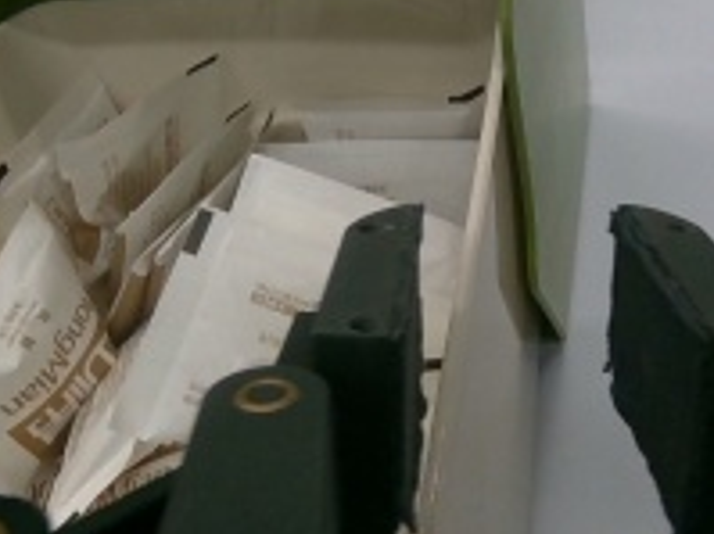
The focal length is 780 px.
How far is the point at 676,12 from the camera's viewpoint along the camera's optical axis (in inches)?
12.95

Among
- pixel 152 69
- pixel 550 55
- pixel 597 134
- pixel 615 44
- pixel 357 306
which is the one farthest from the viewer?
pixel 615 44

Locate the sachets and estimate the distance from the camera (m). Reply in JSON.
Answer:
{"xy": [59, 345], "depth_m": 0.197}

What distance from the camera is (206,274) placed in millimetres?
170

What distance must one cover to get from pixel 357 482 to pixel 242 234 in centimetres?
9.7

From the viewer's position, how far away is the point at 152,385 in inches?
6.61

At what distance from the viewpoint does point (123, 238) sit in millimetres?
200

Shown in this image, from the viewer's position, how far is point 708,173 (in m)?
0.26

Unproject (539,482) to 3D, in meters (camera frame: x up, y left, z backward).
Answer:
(-0.058, -0.050, -0.209)

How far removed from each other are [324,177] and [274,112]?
24 mm

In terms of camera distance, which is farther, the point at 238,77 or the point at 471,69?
the point at 238,77

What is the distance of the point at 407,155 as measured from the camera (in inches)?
7.75

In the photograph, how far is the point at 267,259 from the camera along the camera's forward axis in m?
0.17

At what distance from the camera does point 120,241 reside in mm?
202

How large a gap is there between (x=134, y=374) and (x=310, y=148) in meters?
0.07

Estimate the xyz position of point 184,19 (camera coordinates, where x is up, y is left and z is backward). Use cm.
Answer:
(6.2, 4.2, -19.7)

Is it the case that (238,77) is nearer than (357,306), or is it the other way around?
(357,306)
